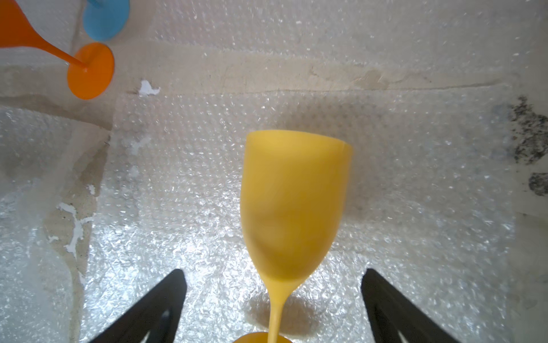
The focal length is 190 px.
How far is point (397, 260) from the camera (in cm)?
17.4
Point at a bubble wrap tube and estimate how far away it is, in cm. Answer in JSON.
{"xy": [46, 143], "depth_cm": 26.1}
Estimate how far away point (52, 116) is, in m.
0.264
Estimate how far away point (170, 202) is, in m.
0.221
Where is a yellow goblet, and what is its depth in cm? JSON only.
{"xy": [295, 165], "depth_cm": 11.3}
